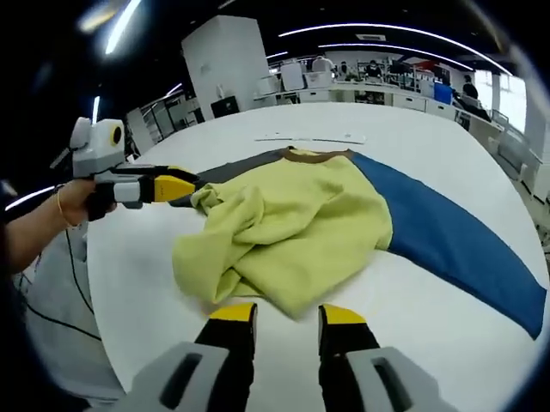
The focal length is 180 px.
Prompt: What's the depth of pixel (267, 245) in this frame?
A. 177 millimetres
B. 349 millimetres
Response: A.

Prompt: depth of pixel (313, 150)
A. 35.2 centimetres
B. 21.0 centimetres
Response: A.

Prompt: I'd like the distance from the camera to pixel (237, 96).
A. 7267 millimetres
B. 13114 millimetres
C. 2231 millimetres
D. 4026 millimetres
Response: C.

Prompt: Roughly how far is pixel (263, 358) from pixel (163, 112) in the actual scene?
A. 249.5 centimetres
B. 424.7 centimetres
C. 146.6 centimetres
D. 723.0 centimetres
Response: D.

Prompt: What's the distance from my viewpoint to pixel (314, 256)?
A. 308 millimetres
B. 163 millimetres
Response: B.

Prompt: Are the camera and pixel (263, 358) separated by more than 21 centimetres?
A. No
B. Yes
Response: A.

